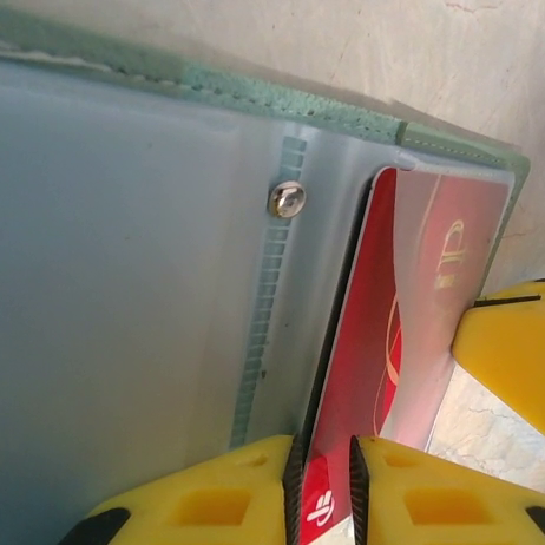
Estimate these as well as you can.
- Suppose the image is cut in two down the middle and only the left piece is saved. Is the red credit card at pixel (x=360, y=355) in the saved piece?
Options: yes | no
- no
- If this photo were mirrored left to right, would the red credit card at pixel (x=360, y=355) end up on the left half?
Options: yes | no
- yes
